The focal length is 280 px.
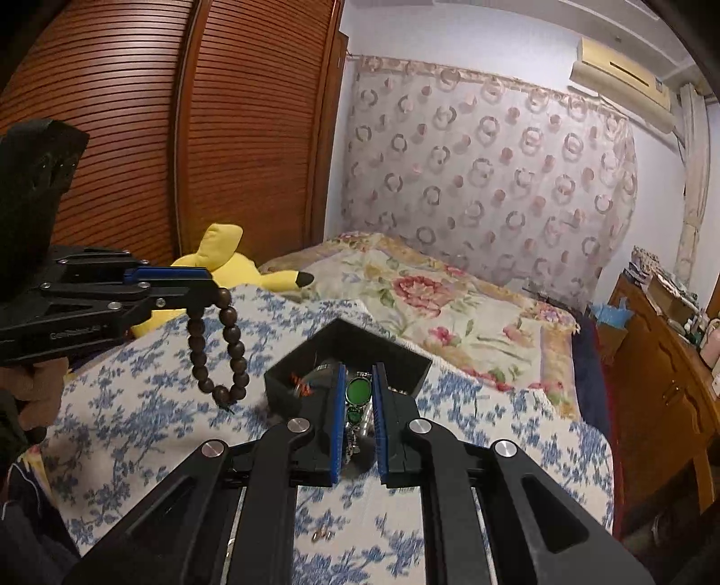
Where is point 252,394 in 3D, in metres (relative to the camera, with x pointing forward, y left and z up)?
(0.292, 0.123, -0.105)

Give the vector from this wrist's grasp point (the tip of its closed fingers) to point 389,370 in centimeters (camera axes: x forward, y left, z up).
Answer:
(19.2, -3.5, -4.2)

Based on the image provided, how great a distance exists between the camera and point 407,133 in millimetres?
1792

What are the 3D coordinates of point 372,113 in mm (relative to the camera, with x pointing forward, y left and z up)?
(1830, -108, 1510)

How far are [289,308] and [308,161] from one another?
1.029 m

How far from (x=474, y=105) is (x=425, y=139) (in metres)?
0.477

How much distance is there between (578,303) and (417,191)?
1.524m

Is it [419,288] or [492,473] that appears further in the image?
[419,288]

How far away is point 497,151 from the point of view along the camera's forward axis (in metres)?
1.558

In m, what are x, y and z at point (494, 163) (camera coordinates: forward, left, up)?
(1.602, -0.957, 0.989)

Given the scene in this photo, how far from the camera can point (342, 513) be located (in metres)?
0.191

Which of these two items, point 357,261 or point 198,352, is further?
point 357,261

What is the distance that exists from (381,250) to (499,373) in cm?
86.4

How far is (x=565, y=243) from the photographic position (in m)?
1.544

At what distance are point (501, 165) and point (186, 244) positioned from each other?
1931 mm

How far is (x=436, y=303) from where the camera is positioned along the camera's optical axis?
3.589ft

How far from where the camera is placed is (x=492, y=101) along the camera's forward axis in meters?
1.390

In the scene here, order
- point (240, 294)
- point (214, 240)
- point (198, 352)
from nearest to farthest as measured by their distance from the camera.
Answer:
point (198, 352), point (240, 294), point (214, 240)

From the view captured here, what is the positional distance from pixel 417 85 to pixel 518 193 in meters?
1.098

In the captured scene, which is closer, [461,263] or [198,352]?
[198,352]

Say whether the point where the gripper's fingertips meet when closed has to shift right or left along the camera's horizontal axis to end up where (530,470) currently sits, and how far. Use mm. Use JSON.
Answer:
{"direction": "right", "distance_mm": 45}

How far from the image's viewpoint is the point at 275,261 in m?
1.094

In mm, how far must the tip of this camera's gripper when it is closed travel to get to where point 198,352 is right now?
117

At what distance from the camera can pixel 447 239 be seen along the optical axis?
201.7 centimetres

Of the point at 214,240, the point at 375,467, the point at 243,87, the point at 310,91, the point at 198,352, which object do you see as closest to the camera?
the point at 198,352

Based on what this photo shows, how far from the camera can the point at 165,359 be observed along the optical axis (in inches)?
12.09

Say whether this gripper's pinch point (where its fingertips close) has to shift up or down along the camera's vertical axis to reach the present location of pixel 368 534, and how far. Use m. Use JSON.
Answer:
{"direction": "down", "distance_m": 0.160}
